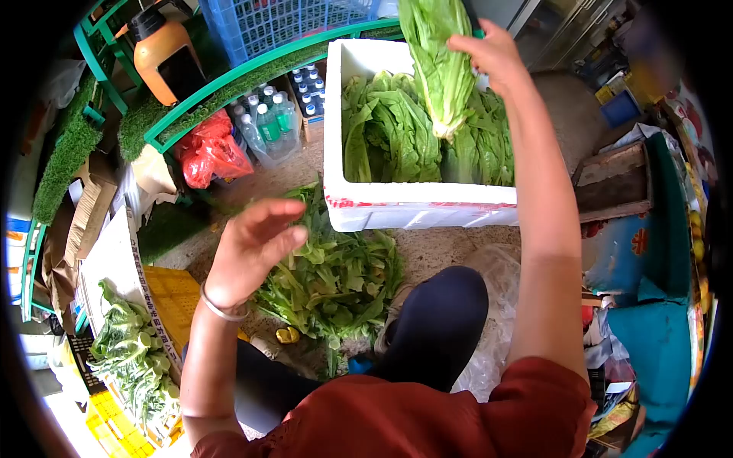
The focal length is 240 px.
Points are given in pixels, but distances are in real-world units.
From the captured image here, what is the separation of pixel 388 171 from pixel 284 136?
555mm

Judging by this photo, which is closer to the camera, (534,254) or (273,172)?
(534,254)

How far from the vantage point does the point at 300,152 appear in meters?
0.81

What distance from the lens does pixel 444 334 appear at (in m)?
0.36

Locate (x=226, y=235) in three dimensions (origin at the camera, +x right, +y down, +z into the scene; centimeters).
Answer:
(-13.6, -0.4, 19.8)

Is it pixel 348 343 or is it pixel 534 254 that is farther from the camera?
pixel 348 343

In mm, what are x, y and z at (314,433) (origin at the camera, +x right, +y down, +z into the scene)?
(-61, 223, 196)

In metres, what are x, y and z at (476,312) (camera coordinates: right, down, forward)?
(0.188, 0.125, 0.361)

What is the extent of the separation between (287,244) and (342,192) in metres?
0.14

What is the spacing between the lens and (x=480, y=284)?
0.37m

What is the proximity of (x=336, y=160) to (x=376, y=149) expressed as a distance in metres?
0.17

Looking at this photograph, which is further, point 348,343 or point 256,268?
point 348,343

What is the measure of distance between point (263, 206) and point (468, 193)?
0.30 metres

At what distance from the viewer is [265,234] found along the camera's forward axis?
25.5 centimetres

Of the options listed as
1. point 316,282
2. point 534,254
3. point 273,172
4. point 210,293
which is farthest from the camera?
point 273,172

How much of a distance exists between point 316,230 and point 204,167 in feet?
1.30

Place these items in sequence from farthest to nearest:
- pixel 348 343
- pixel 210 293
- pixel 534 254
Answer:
pixel 348 343 → pixel 534 254 → pixel 210 293

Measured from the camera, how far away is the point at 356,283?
68.2cm

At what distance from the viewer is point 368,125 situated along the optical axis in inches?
18.17

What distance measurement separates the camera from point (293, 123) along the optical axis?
0.70 metres

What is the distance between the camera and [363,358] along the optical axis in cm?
69.9

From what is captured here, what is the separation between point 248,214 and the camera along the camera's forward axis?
21.0 centimetres

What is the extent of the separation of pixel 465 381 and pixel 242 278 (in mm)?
796
